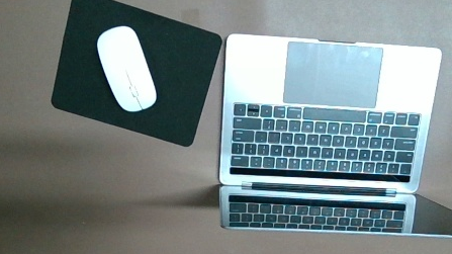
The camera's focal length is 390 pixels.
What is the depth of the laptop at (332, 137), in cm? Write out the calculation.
Actual span ≈ 30.4 cm
Edges: (221, 130), (426, 143)
Span in the image = √((426 - 221)² + (143 - 130)²) = 205 px
Depth = focal length × actual span / span in the image = 390 × 30.4 / 205 = 57.8 cm
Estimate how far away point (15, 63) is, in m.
0.533
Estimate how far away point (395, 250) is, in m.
0.624
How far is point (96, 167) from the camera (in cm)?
57.3
